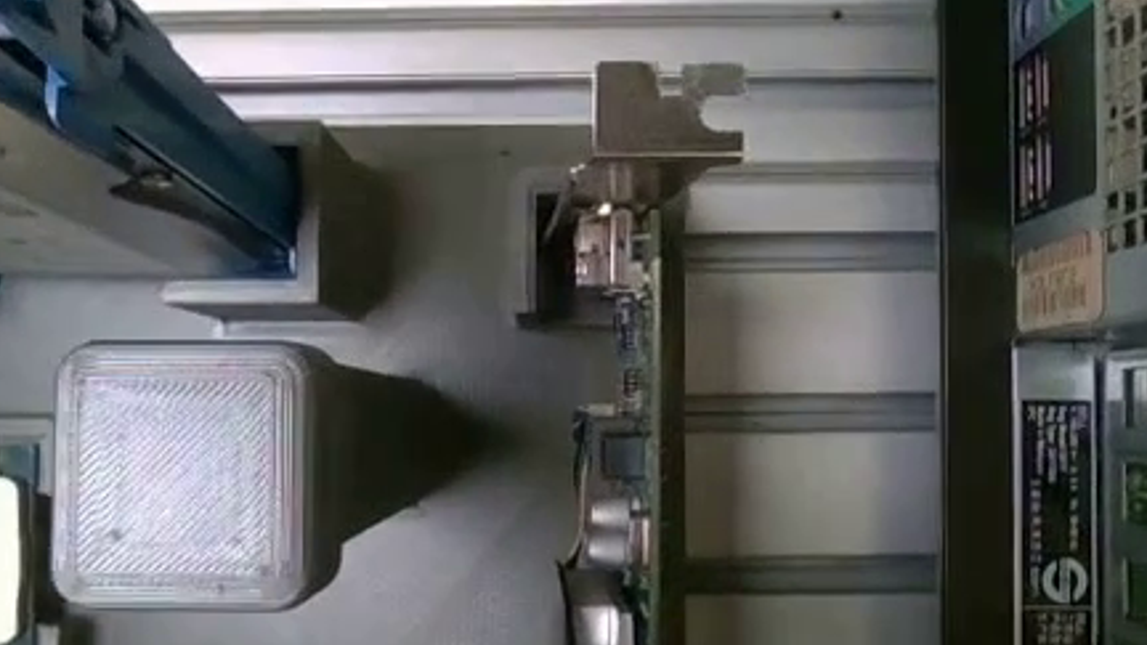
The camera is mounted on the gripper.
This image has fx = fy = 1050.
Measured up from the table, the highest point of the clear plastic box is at 14.2 cm.
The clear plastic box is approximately 2.9 cm in width.
